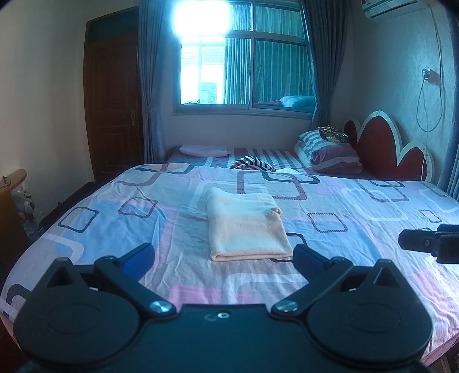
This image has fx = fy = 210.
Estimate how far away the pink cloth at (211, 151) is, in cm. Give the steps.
True size ≈ 50.4 cm
Opposite edges: (179, 150), (230, 152)
Size in the image = √((230 − 179)² + (152 − 150)²) = 51 px
Depth = focal length × true size ÷ size in the image = 210 × 50.4 ÷ 51 = 207.5 cm
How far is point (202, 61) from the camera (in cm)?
212.7
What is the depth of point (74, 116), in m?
2.039
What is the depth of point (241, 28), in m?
1.859
